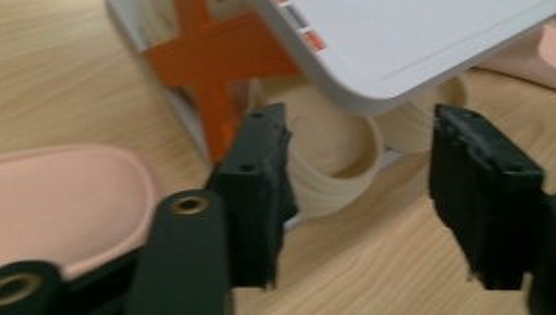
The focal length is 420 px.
**In this picture, how far from the camera is pixel (295, 157)? Tell me briefly.**
26.1 cm, roughly.

**Estimate the depth separation of pixel (390, 220) relative to pixel (6, 184). Tell me briefly.**
7.8 cm behind.

**How far back from the lens is pixel (247, 157)? Answer in a sentence.**
It's roughly 8.2 cm from the lens.

**What's the depth to pixel (149, 149)? Answer in a sentence.**
I'd say 30.8 cm.

**Find the real distance, not the image one, between pixel (333, 237) and pixel (390, 220). Tell me briefly.**
About 5.3 cm.

**Pixel (553, 304) and pixel (149, 149): distance? Tell me briefly.**
roughly 27.9 cm

